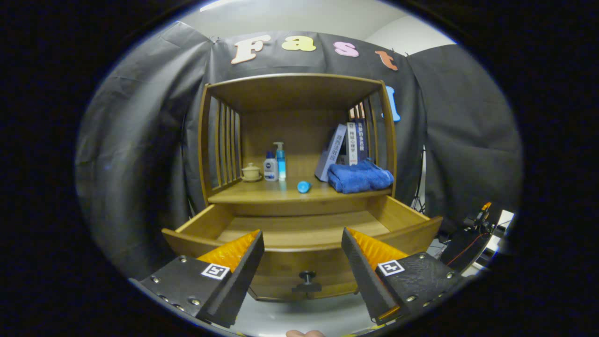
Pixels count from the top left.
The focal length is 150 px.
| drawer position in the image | 299,231 |
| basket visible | Nope |
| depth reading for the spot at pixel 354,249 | 4.1 inches |
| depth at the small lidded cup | 24.1 inches |
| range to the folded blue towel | 15.4 inches |
